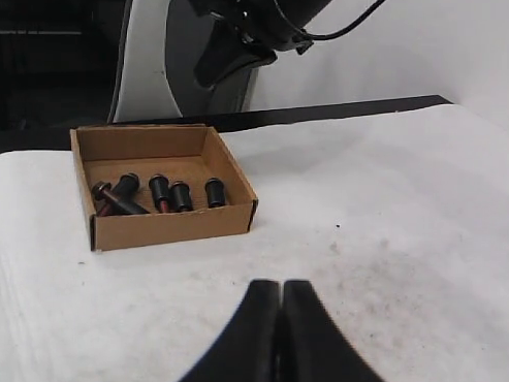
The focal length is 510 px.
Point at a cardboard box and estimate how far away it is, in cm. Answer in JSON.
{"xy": [189, 154], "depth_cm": 60.7}
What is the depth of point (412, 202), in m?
0.62
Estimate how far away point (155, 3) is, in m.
0.55
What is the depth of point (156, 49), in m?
0.60
